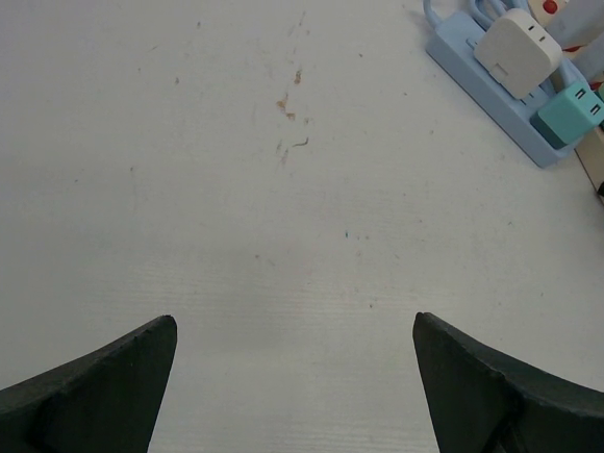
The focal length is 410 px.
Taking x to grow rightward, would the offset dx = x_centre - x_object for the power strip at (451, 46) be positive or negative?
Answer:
negative
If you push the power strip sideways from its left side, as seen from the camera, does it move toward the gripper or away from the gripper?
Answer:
away from the gripper
